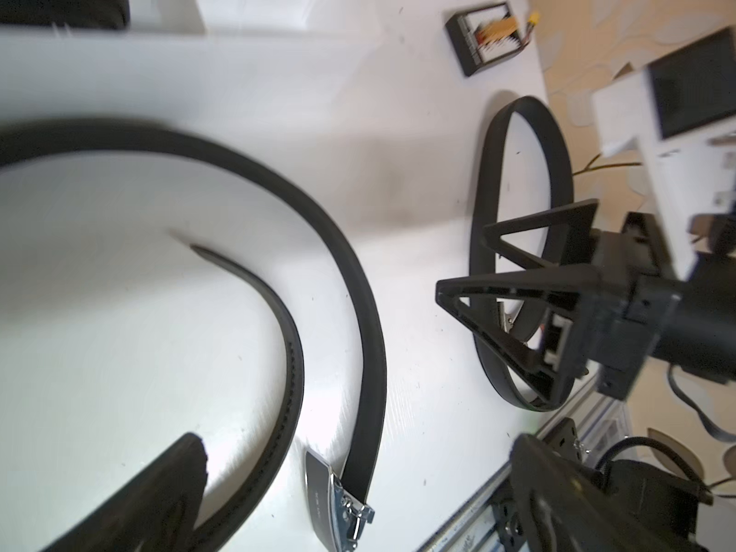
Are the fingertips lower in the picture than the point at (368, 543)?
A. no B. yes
A
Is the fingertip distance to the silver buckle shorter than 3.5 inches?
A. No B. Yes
A
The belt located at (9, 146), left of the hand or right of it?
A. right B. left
B
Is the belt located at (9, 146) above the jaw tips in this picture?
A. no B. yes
B
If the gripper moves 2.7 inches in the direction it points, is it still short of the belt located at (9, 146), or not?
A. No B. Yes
B
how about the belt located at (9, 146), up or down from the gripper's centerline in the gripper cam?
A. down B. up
B
